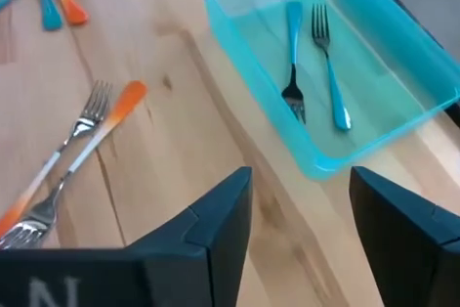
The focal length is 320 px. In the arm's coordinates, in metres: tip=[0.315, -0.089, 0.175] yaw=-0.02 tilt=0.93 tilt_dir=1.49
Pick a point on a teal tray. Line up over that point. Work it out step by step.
Teal tray: at (402, 80)
Spot straight below the gripper: (272, 267)
Gap right in the image ≈ 0.153 m
Gap up in the image ≈ 0.209 m
Image right, in the arm's axes = (cos(yaw), sin(yaw)) = (cos(-0.02), sin(-0.02)) = (1.000, -0.020)
Image up, in the arm's axes = (-sin(yaw), cos(yaw)) = (0.020, 1.000)
Move = gap right * image right + gap up * image up = 0.153 * (1.000, -0.020) + 0.209 * (0.020, 1.000) = (0.157, 0.206) m
New position = tip + move = (0.315, -0.089) + (0.157, 0.206) = (0.472, 0.117) m
Length of the move = sqrt(0.157^2 + 0.206^2) = 0.259 m
Lined up before the move (within 0.02 m)? 0.259 >= 0.02, so no
